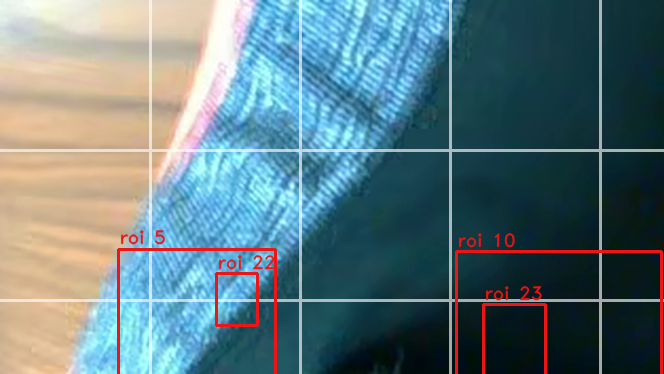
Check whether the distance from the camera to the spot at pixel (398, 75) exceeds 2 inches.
yes
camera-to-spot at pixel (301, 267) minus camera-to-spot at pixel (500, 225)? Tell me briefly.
The spot at pixel (301, 267) is 0.9 inches farther back.
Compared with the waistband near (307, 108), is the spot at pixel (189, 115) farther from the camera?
yes
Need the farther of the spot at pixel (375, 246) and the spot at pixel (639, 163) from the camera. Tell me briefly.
The spot at pixel (375, 246), I'd say.
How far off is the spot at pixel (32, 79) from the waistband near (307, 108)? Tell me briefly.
Just about 4.4 inches.
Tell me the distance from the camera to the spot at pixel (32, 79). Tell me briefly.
7.6 inches.
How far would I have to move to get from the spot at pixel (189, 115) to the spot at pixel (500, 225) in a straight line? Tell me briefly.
About 2.8 inches, straight-line.
